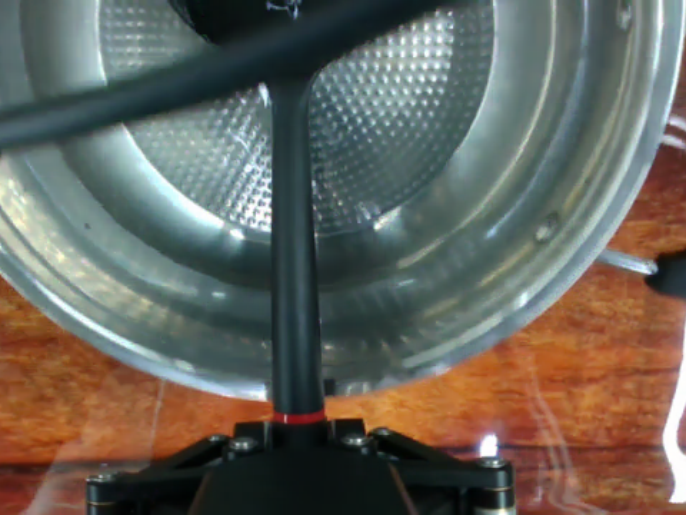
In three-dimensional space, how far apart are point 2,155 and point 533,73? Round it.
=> approximately 0.24 meters
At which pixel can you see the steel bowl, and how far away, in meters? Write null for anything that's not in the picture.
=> 528,229, 0.29 meters
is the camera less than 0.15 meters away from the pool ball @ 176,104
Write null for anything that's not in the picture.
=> null
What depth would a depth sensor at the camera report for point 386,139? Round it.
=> approximately 0.33 meters
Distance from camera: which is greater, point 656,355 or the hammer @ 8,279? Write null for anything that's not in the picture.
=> null
